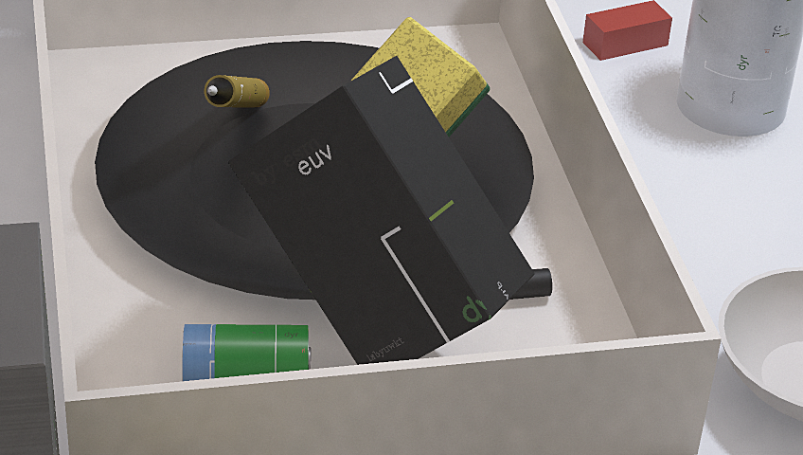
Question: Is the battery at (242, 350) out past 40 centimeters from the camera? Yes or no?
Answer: Yes.

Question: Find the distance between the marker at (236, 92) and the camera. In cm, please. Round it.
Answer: 102 centimeters.

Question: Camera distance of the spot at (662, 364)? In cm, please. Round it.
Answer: 87 centimeters.

